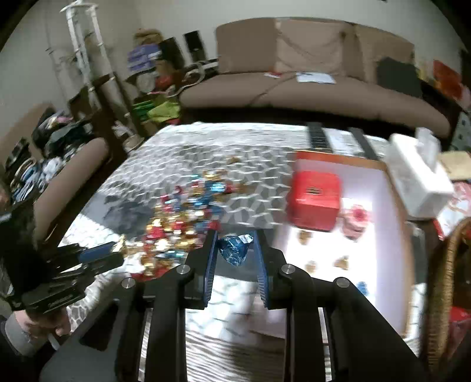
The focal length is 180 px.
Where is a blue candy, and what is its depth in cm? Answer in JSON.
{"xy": [235, 250], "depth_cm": 11.4}
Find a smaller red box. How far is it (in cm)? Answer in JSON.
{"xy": [315, 200], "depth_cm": 23.2}
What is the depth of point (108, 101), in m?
1.26
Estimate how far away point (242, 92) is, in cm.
94.1
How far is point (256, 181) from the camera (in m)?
0.37
